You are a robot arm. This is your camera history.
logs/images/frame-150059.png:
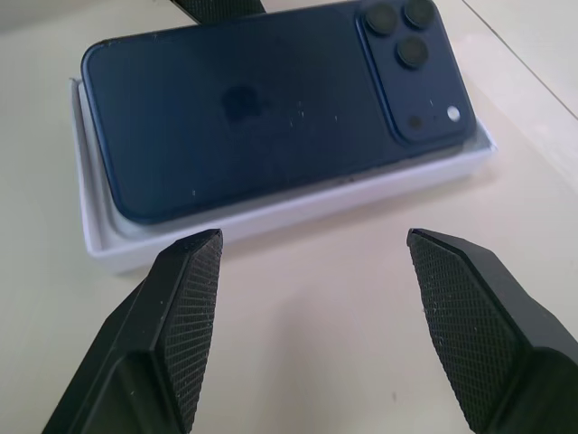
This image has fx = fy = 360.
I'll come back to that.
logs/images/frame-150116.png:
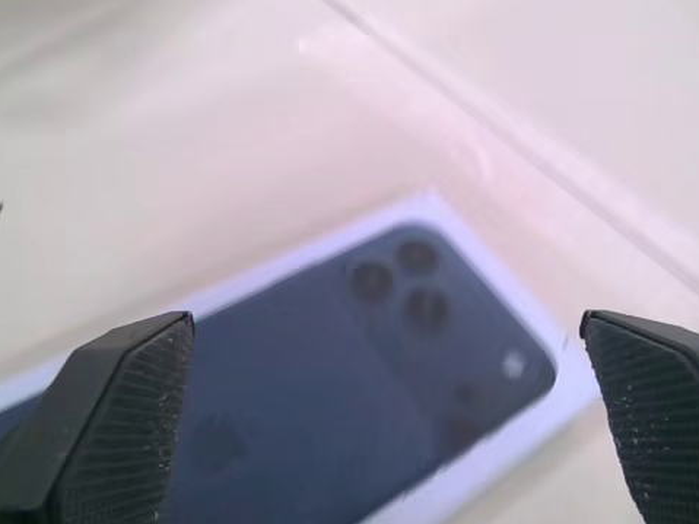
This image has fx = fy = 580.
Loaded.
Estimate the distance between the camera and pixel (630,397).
~3.4 inches

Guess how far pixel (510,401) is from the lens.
~6.9 inches

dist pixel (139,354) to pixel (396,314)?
~5.0 inches

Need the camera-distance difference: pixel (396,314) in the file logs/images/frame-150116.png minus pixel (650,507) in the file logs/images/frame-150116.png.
~4.5 inches

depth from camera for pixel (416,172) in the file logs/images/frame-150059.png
~6.3 inches

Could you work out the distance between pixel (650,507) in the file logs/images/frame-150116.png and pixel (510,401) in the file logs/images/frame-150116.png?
~3.8 inches

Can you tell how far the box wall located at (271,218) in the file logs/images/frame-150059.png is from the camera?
~5.8 inches

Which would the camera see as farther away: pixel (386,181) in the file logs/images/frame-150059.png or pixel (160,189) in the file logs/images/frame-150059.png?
pixel (386,181) in the file logs/images/frame-150059.png

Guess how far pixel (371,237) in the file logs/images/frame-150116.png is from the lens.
~8.5 inches

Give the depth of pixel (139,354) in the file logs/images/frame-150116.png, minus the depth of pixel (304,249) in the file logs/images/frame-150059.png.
-3.0 inches

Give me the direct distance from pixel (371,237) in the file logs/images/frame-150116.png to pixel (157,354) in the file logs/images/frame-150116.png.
~5.6 inches

